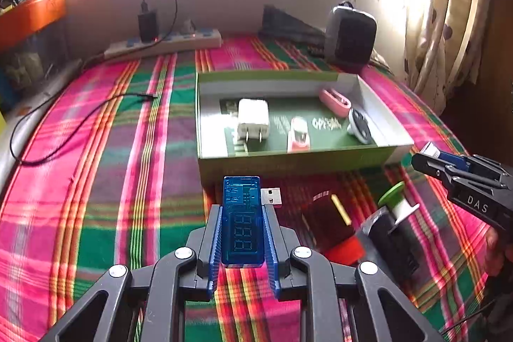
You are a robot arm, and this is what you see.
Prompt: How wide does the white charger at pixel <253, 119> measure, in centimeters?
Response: It measures about 3.2 centimeters.

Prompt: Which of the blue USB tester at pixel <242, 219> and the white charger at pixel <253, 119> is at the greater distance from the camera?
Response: The white charger lies farther out.

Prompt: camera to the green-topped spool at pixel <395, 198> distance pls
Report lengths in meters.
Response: 0.158 meters.

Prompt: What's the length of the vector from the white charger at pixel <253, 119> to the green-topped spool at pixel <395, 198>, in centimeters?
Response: That's roughly 16.1 centimeters.

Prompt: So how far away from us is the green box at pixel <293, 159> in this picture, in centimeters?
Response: About 17.8 centimeters from the camera.

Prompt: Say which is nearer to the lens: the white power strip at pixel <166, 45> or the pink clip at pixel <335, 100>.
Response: The pink clip, I think.

